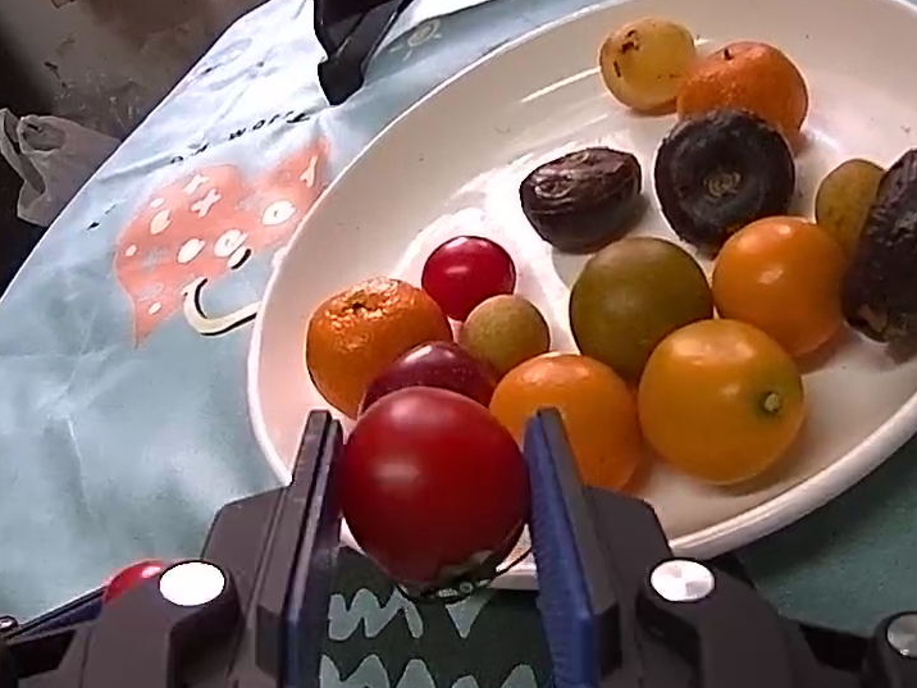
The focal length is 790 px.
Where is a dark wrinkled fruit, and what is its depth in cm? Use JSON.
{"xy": [900, 286], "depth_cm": 14.9}
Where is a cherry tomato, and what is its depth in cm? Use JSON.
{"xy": [432, 483], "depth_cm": 11.0}
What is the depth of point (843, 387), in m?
0.17
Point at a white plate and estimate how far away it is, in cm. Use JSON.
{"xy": [894, 78], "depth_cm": 23.1}
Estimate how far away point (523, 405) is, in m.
0.18
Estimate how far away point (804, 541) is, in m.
0.16
